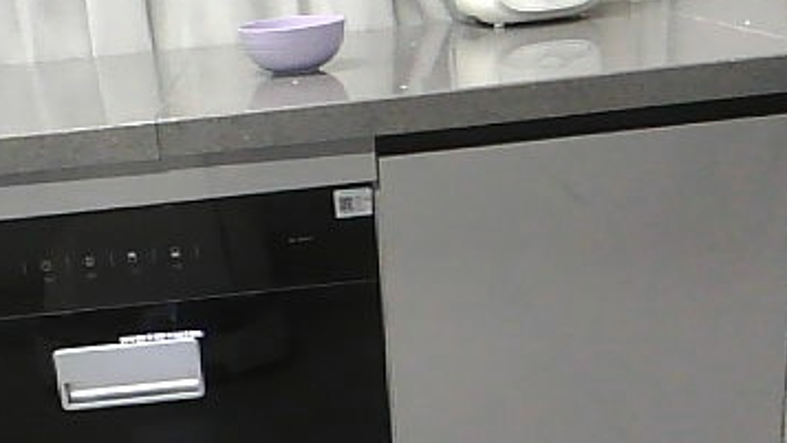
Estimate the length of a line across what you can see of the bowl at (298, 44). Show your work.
Real span ≈ 11.8 cm
Endpoints: (244, 48), (343, 42)
Apparent span = √((343 - 244)² + (48 - 42)²) = 99 px
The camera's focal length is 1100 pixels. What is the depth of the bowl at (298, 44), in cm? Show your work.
Depth = focal length × real span / apparent span = 1100 × 11.8 / 99 = 131.1 cm
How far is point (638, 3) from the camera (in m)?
1.66
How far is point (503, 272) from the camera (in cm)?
121.4
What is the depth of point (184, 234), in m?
1.19
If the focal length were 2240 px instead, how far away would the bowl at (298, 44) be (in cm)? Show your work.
Depth = focal length × real span / apparent span = 2240 × 11.8 / 99 = 267.0 cm
